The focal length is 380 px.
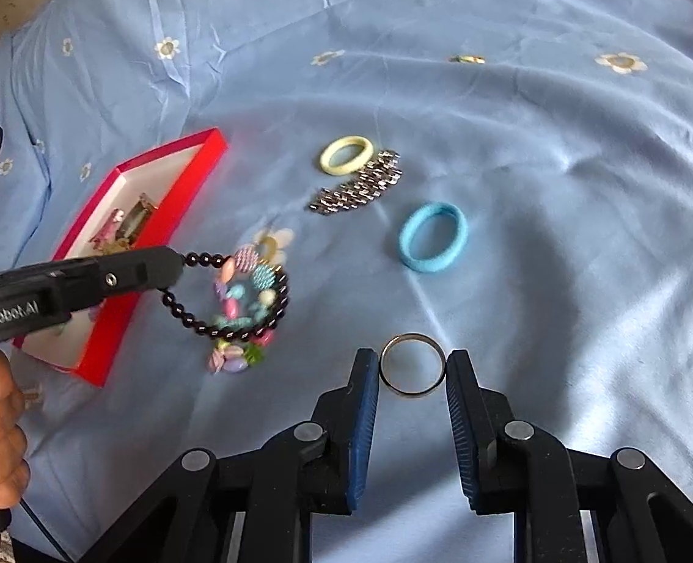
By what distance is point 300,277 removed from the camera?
0.208m

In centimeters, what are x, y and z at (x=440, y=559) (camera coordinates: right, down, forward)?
(2.7, 9.3, 9.7)

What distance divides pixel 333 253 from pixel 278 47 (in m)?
0.427

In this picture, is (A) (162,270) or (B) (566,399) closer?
(B) (566,399)

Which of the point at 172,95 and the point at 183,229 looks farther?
the point at 172,95

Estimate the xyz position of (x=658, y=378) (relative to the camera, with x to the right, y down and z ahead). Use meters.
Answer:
(0.108, 0.037, 0.096)

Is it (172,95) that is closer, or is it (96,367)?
(96,367)

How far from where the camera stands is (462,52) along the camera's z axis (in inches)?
11.95

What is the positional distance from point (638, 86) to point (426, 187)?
0.176 metres

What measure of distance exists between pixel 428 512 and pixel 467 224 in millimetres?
133

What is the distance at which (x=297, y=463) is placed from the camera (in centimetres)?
7.2

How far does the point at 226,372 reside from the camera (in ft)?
0.593

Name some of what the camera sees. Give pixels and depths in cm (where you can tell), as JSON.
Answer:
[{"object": "bed", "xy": [615, 223], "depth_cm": 13.9}, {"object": "beaded bracelet", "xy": [242, 294]}, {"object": "ring", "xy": [412, 365]}]

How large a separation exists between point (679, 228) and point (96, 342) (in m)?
0.365

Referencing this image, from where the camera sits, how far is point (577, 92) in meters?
0.187

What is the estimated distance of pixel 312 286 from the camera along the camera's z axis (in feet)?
0.653

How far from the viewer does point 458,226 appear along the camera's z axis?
17.5cm

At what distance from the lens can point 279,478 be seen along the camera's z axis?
68 millimetres
